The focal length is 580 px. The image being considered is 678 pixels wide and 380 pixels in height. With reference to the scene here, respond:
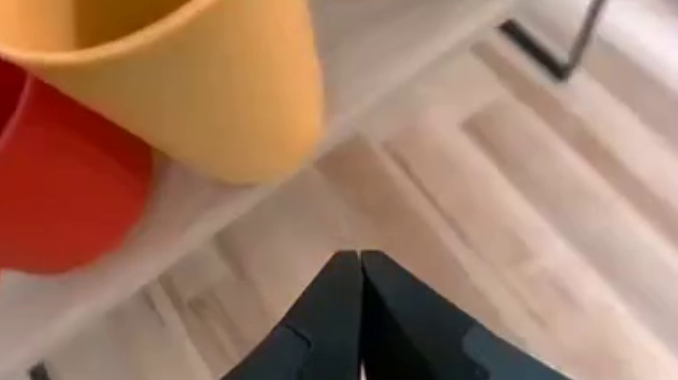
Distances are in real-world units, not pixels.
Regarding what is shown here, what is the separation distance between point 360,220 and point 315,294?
11.49 inches

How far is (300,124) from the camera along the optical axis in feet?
0.67

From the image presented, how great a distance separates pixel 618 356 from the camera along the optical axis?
0.32m

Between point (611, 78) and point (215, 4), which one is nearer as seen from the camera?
point (215, 4)

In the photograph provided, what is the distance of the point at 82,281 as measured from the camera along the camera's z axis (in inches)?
9.26

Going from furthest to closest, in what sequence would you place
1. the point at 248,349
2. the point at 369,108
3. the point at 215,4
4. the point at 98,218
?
1. the point at 248,349
2. the point at 369,108
3. the point at 98,218
4. the point at 215,4

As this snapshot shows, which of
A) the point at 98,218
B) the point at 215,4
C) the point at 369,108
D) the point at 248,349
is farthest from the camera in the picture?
the point at 248,349

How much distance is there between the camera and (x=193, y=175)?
0.24 m

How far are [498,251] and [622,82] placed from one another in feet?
0.46

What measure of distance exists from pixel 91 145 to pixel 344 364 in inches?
6.10

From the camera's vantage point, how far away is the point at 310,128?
0.22m

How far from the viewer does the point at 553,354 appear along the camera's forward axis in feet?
1.08

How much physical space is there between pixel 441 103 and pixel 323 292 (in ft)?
1.07

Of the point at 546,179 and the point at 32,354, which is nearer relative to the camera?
the point at 32,354

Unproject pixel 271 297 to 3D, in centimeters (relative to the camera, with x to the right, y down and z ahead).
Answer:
(-4.3, 6.9, 36.6)

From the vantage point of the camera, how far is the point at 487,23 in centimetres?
24.8

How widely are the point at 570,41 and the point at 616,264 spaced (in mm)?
153

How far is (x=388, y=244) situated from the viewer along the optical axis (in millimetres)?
366

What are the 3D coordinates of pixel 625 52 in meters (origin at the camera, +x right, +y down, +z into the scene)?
(0.189, -0.091, 0.384)

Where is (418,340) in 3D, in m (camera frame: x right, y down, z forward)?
(0.010, 0.018, 0.071)

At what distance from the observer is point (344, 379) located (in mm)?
61

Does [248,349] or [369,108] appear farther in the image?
[248,349]

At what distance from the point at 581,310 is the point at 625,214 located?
0.212ft
